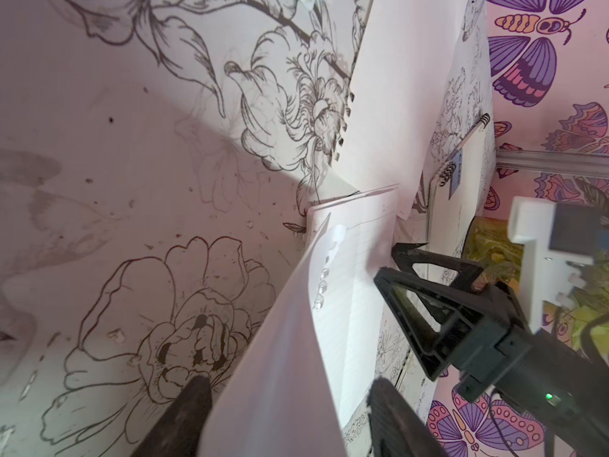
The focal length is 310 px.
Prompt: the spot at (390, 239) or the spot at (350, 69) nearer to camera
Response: The spot at (350, 69).

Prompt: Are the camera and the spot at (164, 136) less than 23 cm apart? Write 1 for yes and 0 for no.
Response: 1

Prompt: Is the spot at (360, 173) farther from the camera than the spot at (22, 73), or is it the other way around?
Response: The spot at (360, 173).

